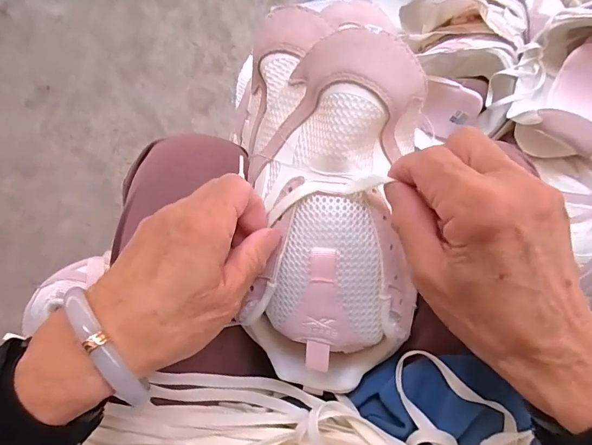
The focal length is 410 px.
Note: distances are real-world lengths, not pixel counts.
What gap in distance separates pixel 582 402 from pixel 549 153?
550mm

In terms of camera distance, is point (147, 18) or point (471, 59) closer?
point (471, 59)

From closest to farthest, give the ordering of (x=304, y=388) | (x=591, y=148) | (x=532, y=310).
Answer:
(x=532, y=310)
(x=304, y=388)
(x=591, y=148)

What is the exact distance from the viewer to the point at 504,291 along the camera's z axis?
16.9 cm

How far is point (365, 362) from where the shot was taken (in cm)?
29.7

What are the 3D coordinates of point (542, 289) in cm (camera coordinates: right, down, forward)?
(10.2, 2.8, 16.9)

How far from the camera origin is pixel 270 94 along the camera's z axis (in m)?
0.280

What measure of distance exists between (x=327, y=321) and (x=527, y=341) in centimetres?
11.8

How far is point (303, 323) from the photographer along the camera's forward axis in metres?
0.264

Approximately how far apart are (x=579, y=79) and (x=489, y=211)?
0.576m

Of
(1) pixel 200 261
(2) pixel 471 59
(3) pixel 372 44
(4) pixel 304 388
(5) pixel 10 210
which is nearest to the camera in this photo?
(1) pixel 200 261

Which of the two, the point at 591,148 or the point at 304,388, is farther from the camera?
the point at 591,148

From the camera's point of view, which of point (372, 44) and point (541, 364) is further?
point (372, 44)

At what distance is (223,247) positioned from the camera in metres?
0.208

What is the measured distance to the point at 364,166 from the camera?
0.830ft

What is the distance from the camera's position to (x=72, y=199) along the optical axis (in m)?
0.806

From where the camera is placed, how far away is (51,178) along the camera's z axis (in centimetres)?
78.9

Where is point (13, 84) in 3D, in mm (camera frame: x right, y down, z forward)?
(-591, -288, 854)

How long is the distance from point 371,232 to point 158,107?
27.89 inches

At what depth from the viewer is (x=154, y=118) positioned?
0.822 m

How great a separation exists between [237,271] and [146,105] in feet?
2.376

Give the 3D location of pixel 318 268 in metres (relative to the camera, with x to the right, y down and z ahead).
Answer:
(0.014, 0.028, 0.250)
